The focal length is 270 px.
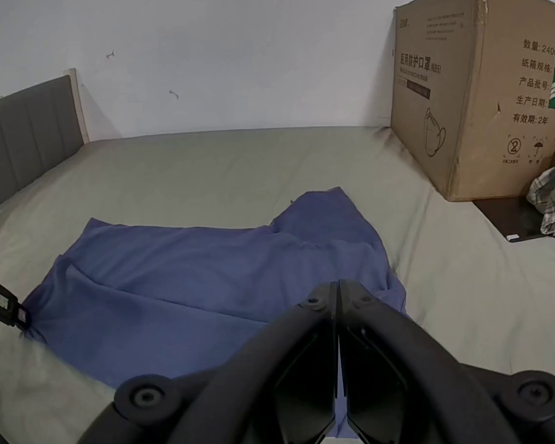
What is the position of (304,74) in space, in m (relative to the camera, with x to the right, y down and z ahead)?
(0.084, -0.558, 0.938)

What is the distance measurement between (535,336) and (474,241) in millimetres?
217

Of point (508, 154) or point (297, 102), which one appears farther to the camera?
point (297, 102)

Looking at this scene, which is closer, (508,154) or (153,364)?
(153,364)

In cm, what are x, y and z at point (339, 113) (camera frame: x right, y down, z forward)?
(23.9, -43.1, 101.0)

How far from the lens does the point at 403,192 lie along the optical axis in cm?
58.2

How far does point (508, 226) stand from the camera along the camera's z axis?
426 millimetres

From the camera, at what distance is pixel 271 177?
698 mm

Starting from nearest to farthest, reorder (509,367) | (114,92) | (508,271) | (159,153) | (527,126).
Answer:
1. (509,367)
2. (508,271)
3. (527,126)
4. (159,153)
5. (114,92)

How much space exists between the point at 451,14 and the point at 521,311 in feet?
1.987

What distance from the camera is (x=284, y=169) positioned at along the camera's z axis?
2.397ft

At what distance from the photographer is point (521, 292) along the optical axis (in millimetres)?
303

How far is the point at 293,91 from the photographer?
0.984m

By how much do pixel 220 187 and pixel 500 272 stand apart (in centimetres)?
62.6

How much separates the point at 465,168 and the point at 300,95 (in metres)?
0.714

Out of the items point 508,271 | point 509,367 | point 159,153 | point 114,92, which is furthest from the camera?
point 114,92

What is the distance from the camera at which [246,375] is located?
0.064 meters

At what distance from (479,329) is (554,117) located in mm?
522

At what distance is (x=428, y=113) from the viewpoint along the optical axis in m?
0.601

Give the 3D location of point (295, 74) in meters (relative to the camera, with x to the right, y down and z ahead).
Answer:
(0.049, -0.558, 0.944)

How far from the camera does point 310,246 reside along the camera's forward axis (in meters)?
0.460

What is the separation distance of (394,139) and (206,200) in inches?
26.20

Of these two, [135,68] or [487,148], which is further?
[135,68]
